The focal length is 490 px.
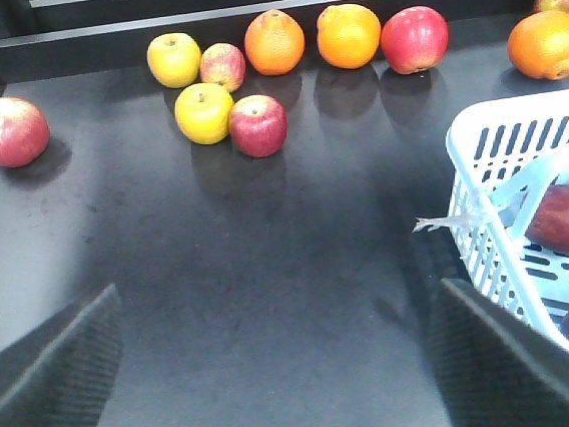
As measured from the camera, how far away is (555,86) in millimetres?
685

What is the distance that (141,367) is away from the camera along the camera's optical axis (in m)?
0.493

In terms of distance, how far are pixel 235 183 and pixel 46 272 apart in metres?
0.238

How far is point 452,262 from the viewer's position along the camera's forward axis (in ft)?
1.778

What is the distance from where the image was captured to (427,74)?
72.8 centimetres

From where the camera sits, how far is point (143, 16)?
0.829 m

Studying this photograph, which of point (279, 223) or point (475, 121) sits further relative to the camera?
point (279, 223)

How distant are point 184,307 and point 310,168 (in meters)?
0.232

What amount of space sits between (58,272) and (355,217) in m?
0.342

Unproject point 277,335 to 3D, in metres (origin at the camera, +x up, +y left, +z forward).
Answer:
(-0.121, 0.007, 0.504)

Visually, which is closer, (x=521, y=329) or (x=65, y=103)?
(x=521, y=329)

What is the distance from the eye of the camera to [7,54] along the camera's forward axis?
2.432 feet

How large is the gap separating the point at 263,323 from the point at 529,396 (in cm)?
44.3

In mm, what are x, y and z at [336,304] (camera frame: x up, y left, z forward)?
(-93, -53, 520)

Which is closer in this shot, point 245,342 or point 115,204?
point 245,342

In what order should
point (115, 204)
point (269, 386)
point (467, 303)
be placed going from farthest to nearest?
point (115, 204)
point (269, 386)
point (467, 303)

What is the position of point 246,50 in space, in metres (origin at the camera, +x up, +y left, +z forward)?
(0.241, 0.056, 0.728)

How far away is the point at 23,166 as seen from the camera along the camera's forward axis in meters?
0.668

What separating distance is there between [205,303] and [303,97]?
341 mm

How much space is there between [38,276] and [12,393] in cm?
54.3

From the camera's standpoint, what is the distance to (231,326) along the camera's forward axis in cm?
51.3

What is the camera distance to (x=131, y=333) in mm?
514

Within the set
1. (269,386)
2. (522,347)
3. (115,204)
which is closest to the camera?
(522,347)
